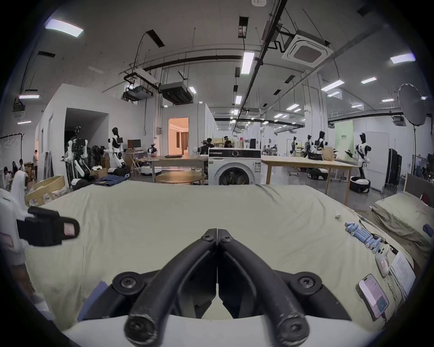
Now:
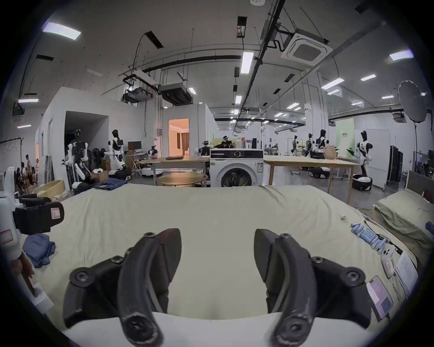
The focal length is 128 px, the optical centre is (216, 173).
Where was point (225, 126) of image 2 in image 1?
[224, 126]
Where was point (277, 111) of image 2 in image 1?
[277, 112]
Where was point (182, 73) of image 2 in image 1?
[183, 72]
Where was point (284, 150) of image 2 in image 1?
[282, 151]
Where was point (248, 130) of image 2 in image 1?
[248, 131]
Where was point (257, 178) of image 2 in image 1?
[255, 177]
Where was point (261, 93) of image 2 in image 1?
[261, 93]
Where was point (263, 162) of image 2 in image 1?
[260, 162]
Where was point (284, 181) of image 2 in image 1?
[282, 181]
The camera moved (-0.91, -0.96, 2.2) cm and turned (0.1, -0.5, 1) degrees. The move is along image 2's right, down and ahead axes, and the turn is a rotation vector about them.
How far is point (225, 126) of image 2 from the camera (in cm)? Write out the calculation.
Same point in image 1: (224, 126)
Lens distortion: small
Corrected for the turn = (224, 126) rotated by (-0.1, 0.5, -1) degrees = (224, 126)
Shift in x = 224 - 225 = -1 px, too small to triangulate
Estimated depth: about 781.3 cm
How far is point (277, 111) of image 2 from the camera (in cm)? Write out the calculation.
Same point in image 1: (277, 112)
Lens distortion: too large to triangulate
Estimated depth: about 731.5 cm
